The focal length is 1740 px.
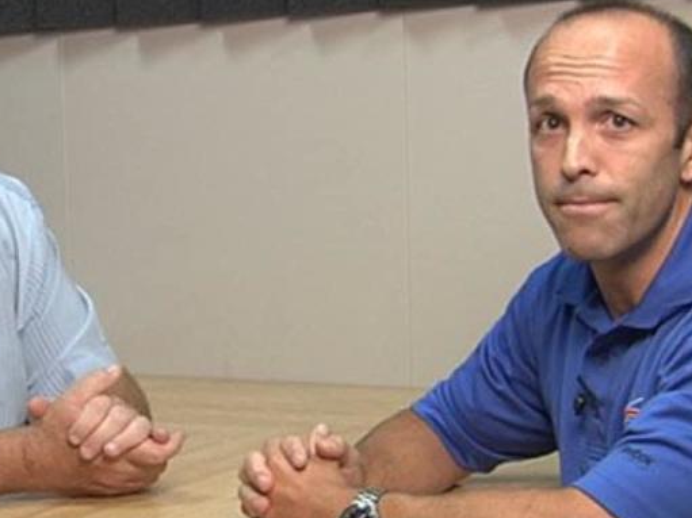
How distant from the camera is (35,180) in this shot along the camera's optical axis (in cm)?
399

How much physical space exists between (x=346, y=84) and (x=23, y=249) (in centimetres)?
124

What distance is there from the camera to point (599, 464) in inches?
71.4

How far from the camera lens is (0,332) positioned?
8.03ft

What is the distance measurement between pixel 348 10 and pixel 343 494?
1837mm

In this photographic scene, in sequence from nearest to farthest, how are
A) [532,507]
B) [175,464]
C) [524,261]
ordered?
[532,507] < [175,464] < [524,261]

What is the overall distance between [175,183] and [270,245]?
10.8 inches

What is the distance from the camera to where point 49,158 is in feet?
13.0

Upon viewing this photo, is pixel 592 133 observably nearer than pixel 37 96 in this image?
Yes

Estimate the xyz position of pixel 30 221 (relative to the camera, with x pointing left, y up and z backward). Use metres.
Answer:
(0.46, 0.06, -2.53)

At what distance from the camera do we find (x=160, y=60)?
3.81 meters

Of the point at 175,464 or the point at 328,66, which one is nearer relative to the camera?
the point at 175,464

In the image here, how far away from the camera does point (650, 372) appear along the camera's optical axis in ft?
6.33

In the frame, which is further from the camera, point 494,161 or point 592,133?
point 494,161

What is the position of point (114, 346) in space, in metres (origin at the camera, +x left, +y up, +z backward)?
(0.53, -0.20, -3.93)

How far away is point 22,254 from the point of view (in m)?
2.50

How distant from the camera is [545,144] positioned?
2.02m

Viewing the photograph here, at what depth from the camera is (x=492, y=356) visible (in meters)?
2.27

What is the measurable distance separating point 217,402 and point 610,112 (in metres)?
1.42

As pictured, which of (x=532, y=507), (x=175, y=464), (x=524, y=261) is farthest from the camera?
(x=524, y=261)

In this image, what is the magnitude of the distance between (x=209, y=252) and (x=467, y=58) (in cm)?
75

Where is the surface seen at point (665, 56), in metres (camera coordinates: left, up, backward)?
(-0.36, 0.23, -1.97)

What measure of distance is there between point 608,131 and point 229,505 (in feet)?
2.08
